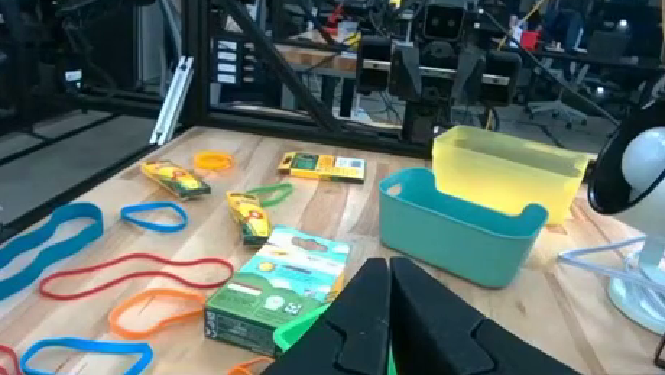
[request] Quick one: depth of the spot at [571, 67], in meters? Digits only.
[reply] 3.526
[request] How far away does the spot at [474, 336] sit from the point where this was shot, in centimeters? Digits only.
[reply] 6.7
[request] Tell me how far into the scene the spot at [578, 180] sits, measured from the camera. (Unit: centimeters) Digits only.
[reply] 53.9
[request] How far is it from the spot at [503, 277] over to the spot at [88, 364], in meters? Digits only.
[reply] 0.330
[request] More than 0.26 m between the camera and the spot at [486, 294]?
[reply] yes
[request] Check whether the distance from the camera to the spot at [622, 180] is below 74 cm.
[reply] yes
